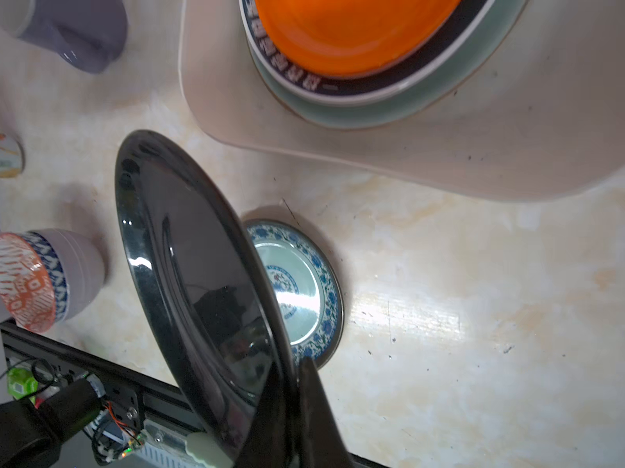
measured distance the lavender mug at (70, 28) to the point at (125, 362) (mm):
399
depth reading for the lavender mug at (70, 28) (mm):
232
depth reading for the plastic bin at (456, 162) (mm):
201
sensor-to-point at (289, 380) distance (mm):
78
